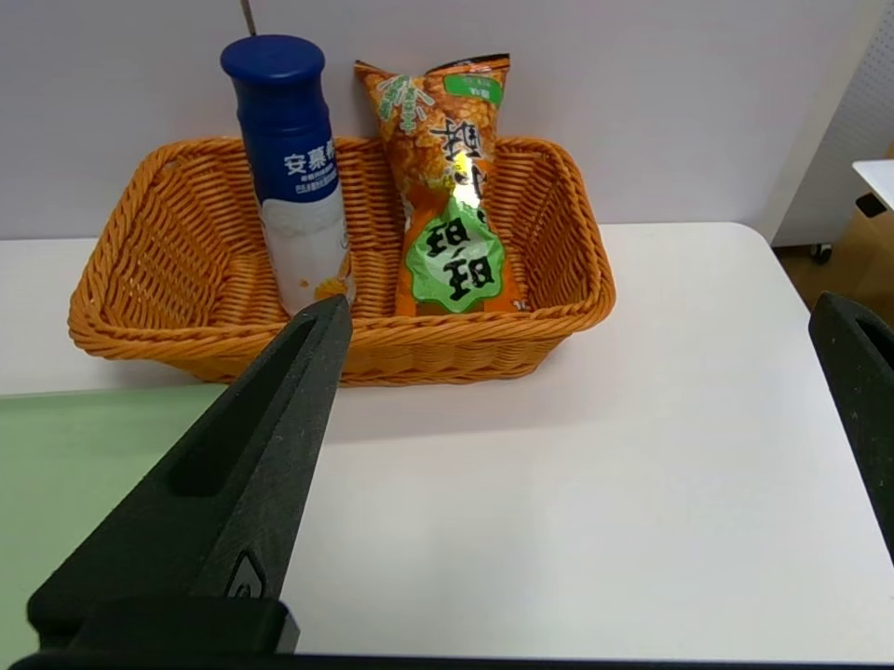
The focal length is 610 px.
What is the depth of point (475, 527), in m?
0.34
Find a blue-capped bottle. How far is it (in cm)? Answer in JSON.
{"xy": [271, 63], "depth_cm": 29.2}
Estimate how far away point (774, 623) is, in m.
0.32
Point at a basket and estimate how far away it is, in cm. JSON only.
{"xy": [175, 305], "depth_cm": 38.9}
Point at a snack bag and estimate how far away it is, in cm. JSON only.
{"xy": [436, 108], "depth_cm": 37.5}
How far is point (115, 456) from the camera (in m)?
0.35
